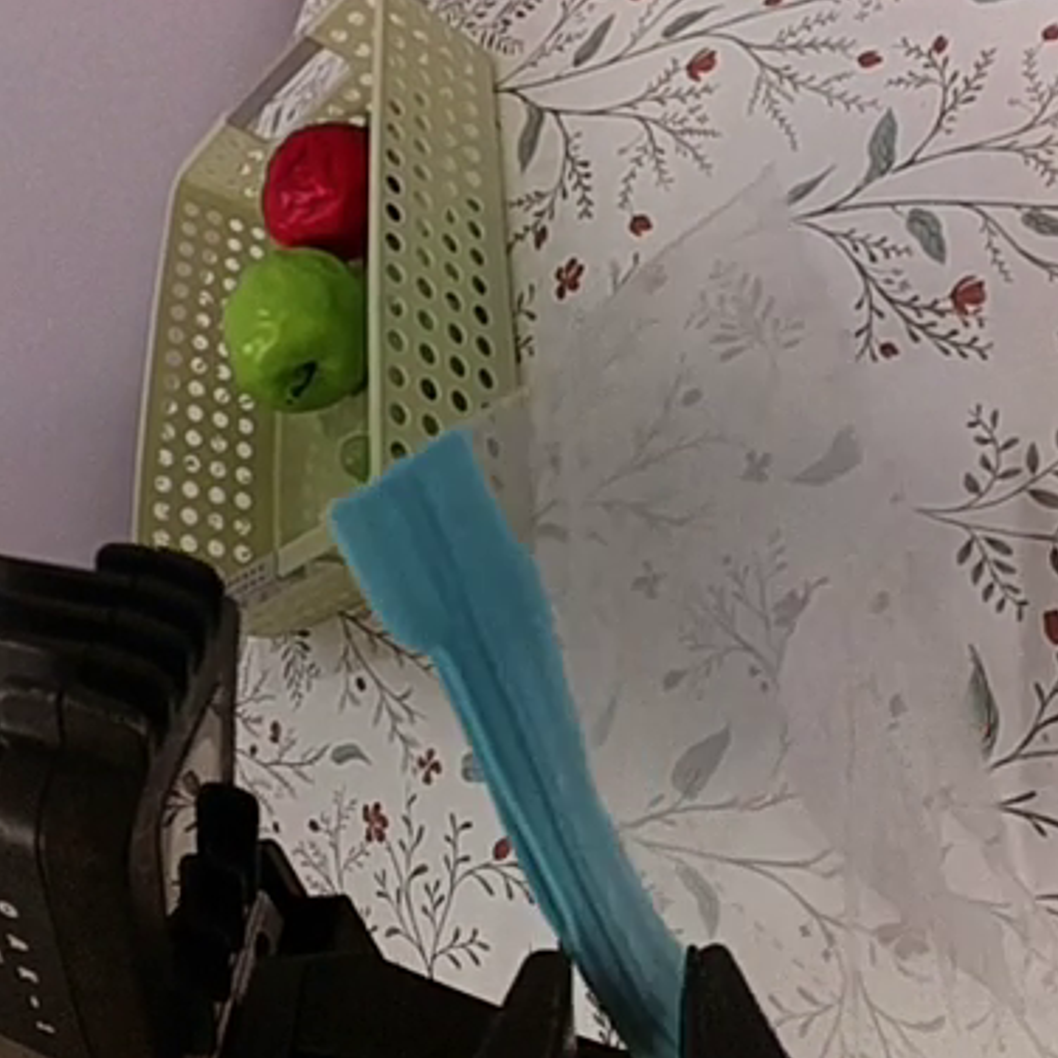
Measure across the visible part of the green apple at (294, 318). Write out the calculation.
Actual size ≈ 7.5 cm
Endpoints: (294, 251), (294, 412)
Apparent size = 412 - 251 = 161 px
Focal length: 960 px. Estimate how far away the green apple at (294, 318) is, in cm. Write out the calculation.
Distance from the camera = focal length × actual size / apparent size = 960 × 7.5 / 161 = 44.7 cm
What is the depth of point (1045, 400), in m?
0.249
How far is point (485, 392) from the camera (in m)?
0.371
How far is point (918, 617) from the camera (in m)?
0.262
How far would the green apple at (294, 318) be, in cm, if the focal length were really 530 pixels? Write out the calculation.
Distance from the camera = focal length × actual size / apparent size = 530 × 7.5 / 161 = 24.7 cm
